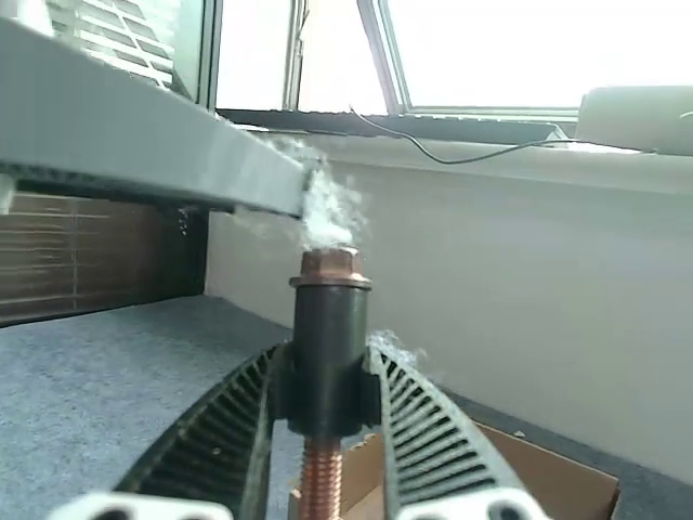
- the surface at <486, 231> distance from lens: 0.499 meters
- more remote of the surface at <325, 304> and the surface at <81, 276>: the surface at <81, 276>
- distance from camera to the surface at <654, 423>: 0.423 meters
- the surface at <654, 423> → the surface at <630, 134> length: 0.278 meters
- the surface at <630, 134> range from camera: 0.495 meters
- nearer the camera, the surface at <590, 351> or the surface at <290, 389>: the surface at <290, 389>
